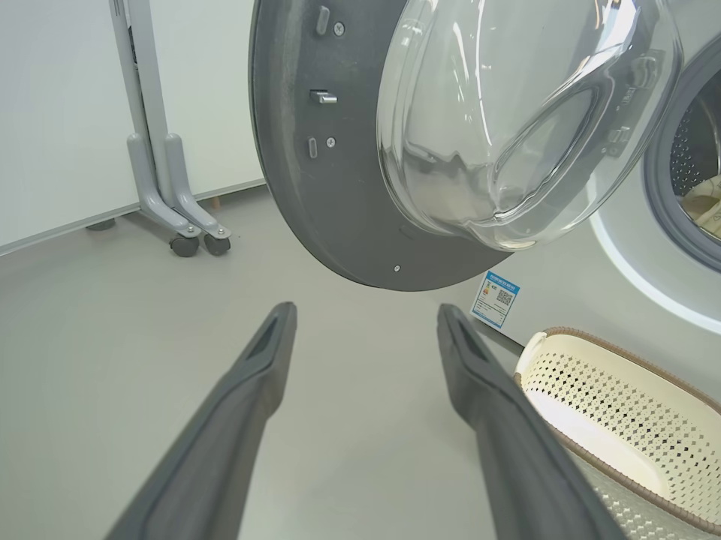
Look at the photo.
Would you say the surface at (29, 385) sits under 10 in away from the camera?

No.

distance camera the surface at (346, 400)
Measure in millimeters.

The depth is 594 mm.

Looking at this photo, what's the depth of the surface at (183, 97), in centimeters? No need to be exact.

The camera is 82 cm from the surface at (183, 97).

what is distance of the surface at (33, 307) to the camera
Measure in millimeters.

Somewhere near 698 mm.

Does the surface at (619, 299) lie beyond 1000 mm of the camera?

No.

